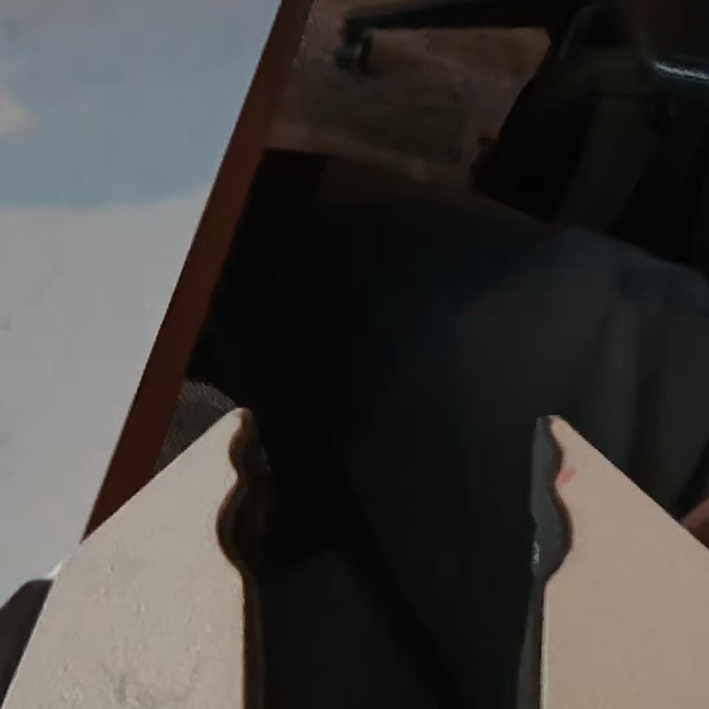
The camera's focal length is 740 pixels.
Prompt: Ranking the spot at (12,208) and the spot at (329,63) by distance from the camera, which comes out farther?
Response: the spot at (329,63)

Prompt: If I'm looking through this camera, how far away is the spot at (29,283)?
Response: 19.1 cm

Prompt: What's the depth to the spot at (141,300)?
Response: 19.2 cm

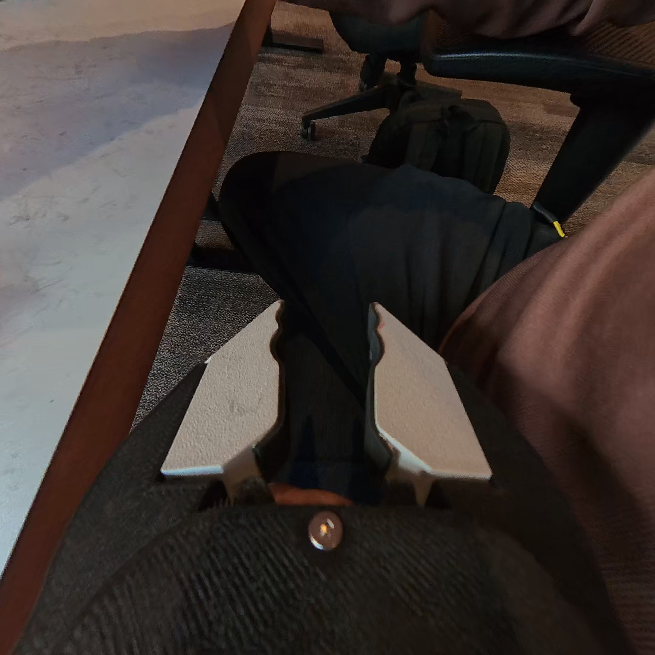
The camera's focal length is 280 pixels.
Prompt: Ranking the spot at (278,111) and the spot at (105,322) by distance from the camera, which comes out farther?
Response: the spot at (278,111)

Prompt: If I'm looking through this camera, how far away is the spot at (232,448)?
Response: 6.7 cm

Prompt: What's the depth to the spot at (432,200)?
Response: 24.5 cm

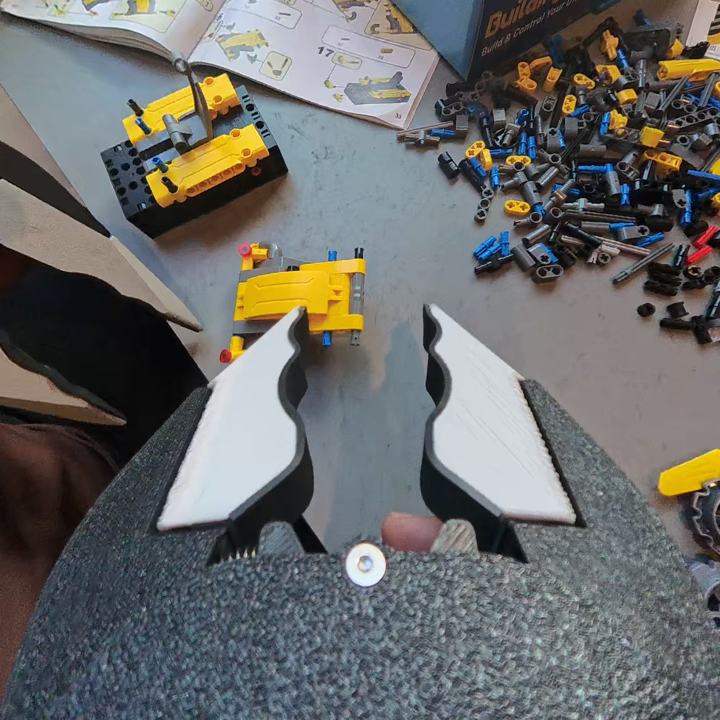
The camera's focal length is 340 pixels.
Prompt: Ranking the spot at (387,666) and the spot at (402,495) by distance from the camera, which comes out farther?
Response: the spot at (402,495)

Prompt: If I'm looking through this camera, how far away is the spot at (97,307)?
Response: 27.6 cm

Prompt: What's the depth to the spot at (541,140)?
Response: 21.9 cm

